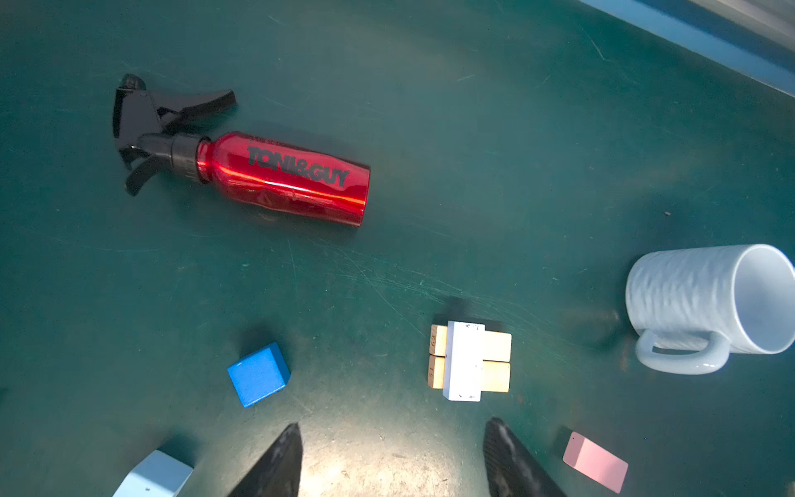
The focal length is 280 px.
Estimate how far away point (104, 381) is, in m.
0.197
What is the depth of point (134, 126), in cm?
19.0
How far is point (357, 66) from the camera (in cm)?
25.9
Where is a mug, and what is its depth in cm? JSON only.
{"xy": [705, 297], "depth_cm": 24.4}
